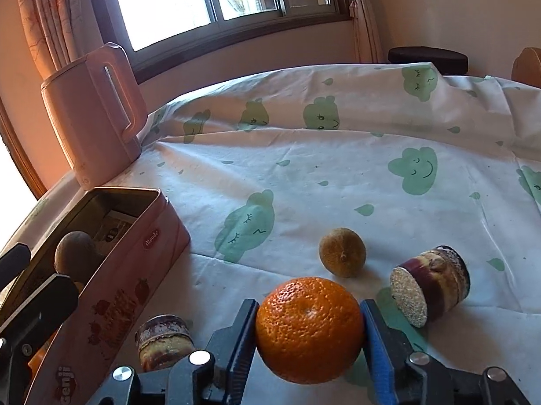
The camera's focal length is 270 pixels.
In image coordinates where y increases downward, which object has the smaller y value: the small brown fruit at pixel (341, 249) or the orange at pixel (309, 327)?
the small brown fruit
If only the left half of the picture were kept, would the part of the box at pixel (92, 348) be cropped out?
no
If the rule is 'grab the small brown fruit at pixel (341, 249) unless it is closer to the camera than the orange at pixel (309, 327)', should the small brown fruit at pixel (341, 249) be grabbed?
yes
